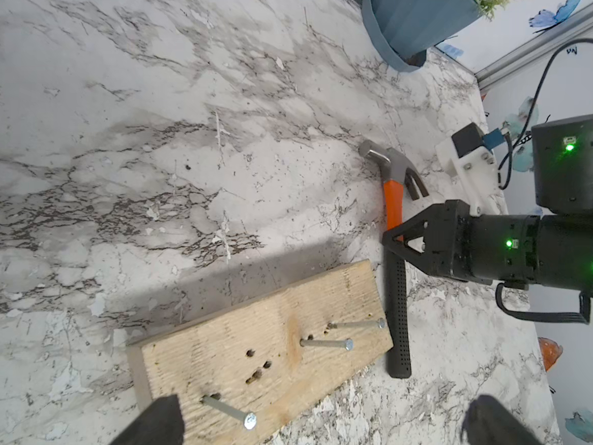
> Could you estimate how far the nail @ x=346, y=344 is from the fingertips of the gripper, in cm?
12.8
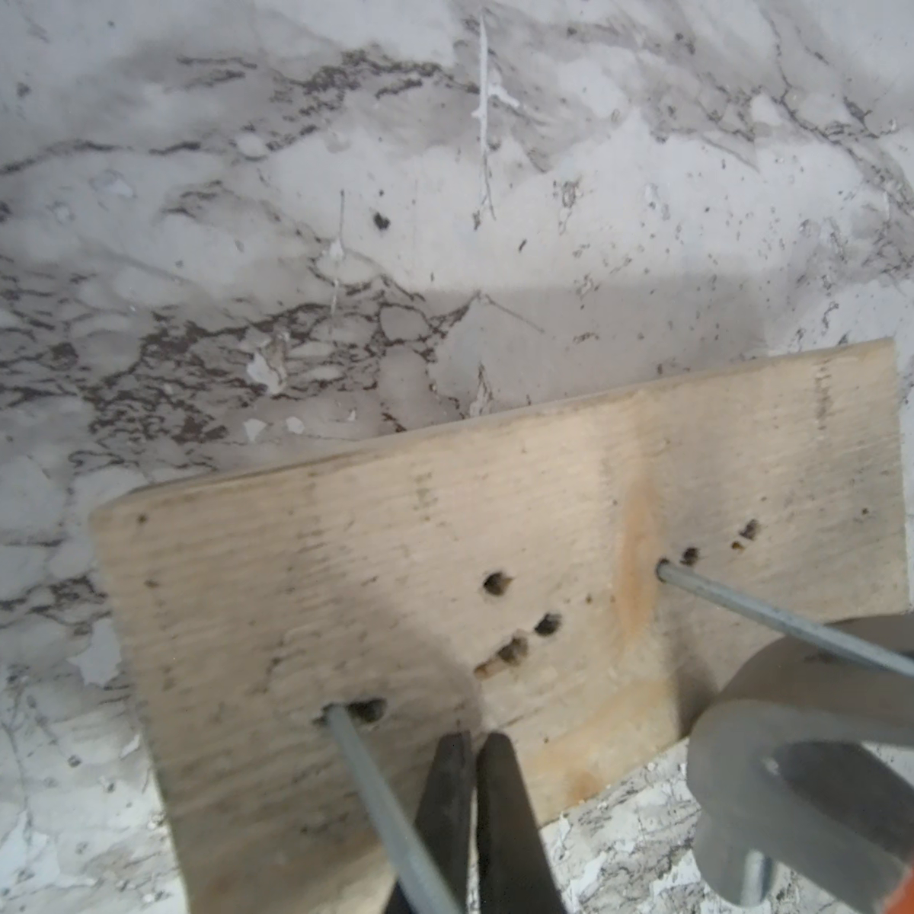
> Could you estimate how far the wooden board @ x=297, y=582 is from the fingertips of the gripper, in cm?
4.6
